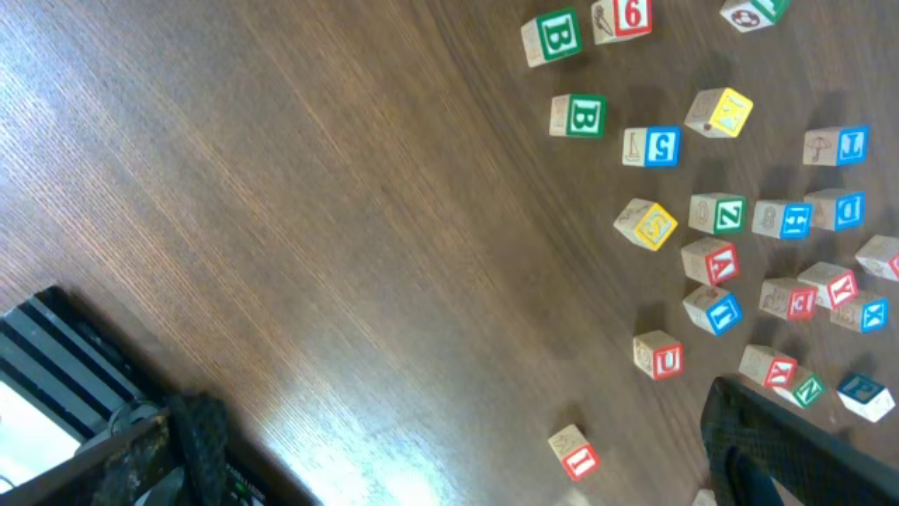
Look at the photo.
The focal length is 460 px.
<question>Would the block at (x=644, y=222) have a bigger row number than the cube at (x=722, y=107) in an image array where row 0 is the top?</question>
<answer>yes</answer>
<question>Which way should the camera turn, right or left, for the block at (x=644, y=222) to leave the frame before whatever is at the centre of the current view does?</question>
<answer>left</answer>
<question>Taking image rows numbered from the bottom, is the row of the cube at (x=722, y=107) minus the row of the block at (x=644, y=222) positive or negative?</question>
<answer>positive</answer>
